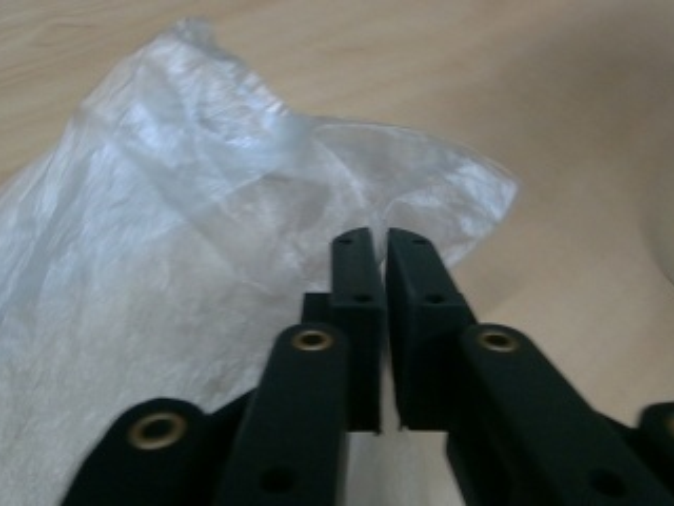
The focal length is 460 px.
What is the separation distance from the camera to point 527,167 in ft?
0.521

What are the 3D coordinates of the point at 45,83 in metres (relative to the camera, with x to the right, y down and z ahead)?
(-0.099, -0.057, 0.153)

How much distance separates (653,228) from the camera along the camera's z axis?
0.497 feet

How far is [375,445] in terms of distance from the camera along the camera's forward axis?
0.311 ft

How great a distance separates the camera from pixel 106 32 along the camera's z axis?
0.169 m

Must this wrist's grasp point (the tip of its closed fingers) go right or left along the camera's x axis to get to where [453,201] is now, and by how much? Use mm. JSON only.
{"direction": "right", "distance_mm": 26}

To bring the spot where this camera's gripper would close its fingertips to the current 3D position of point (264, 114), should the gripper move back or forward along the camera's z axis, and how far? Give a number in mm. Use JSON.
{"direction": "forward", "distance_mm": 37}

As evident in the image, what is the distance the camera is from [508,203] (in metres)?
0.149

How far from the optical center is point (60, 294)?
10.3 cm

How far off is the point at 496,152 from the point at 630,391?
8.5 cm

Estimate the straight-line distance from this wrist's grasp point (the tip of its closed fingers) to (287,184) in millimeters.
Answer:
40

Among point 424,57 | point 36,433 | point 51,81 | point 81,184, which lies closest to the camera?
point 36,433

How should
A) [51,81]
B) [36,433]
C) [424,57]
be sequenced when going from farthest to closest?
[424,57]
[51,81]
[36,433]

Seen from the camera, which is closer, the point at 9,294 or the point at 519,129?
the point at 9,294

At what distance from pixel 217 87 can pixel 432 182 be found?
0.079 meters

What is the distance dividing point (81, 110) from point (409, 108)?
0.111 m

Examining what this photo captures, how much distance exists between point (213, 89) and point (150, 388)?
0.101 m

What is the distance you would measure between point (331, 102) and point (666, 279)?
0.124 m

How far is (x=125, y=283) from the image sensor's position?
0.347ft

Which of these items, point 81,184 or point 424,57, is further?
point 424,57

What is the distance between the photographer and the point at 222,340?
103mm

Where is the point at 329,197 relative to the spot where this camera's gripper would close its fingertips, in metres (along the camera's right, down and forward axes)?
(-0.011, -0.023, 0.017)

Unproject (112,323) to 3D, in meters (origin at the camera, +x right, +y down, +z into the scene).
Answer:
(-0.050, 0.016, 0.101)

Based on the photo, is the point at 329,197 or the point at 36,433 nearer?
the point at 36,433

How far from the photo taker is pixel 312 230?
124 mm

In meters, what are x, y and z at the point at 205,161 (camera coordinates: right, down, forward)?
(-0.038, -0.027, 0.133)
